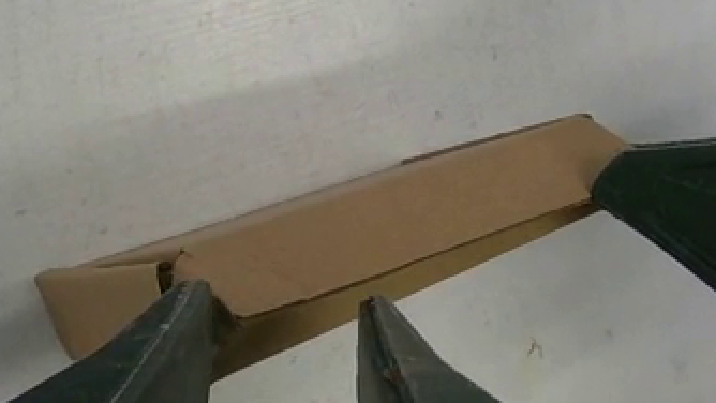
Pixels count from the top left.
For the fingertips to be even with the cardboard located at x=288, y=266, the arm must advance 1.5 centimetres.
